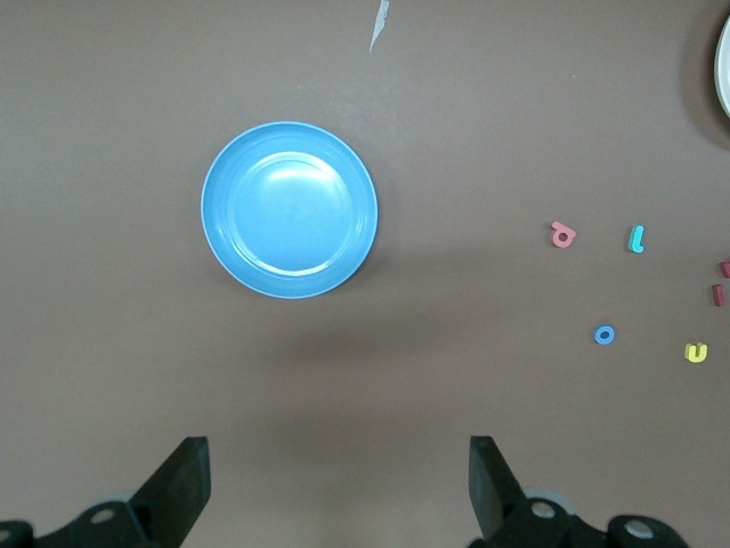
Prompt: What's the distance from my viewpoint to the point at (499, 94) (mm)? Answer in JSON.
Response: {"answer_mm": 498}

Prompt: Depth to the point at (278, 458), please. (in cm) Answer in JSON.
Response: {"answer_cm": 58.6}

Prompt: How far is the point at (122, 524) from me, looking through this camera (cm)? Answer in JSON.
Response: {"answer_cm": 10.0}

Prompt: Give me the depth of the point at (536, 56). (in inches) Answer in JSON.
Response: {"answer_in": 19.3}

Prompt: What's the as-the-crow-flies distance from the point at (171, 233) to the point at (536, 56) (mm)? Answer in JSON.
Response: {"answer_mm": 465}

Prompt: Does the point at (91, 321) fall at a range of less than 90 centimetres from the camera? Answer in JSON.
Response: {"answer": true}

